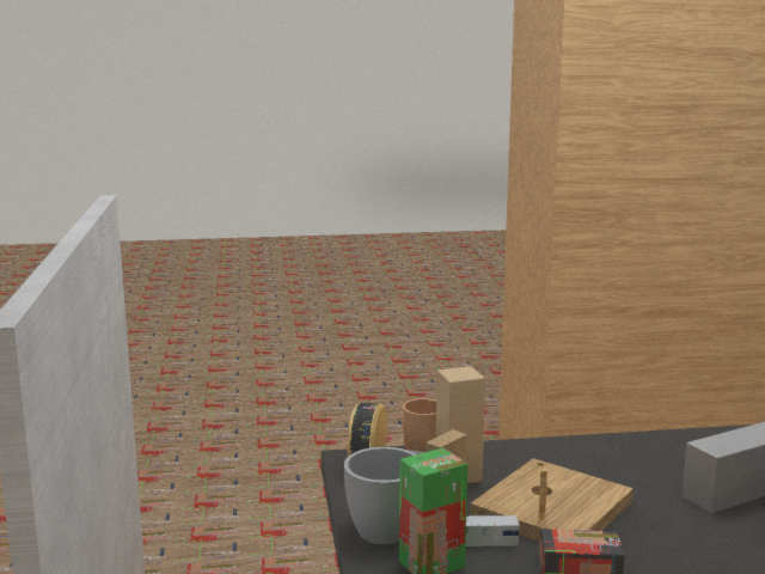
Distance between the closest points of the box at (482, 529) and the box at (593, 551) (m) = 0.029 meters
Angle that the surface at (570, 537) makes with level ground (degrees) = 0°
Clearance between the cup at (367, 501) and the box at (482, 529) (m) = 0.050 meters
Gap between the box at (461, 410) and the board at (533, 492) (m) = 0.036 meters
